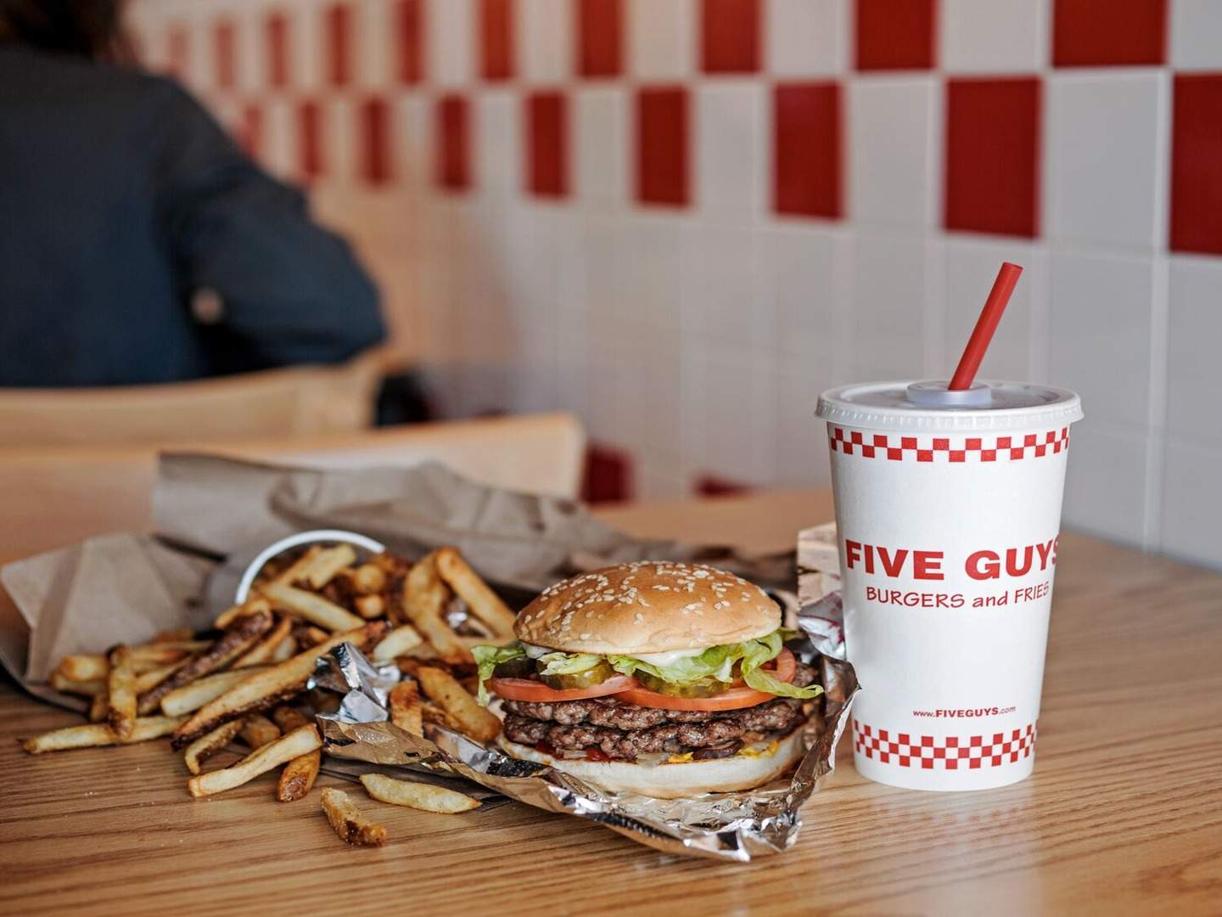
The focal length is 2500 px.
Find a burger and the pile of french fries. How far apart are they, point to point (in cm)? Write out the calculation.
Burger: pixel (653, 683), depth ~ 94.1 cm
Pile of french fries: pixel (281, 667), depth ~ 100.9 cm
Difference in the image plane ~ 15.0 cm
Depth difference = 100.9 - 94.1 = 6.8 cm
Straight-line distance = sqrt(difference in the image plane**2 + depth difference**2) = sqrt(15.0**2 + 6.8**2) = 16.5 cm
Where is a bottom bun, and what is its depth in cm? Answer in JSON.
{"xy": [675, 773], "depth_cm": 92.4}
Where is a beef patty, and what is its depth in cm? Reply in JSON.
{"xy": [649, 725], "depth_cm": 92.7}
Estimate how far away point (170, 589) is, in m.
1.141
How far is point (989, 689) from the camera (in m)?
0.924
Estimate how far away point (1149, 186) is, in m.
1.267
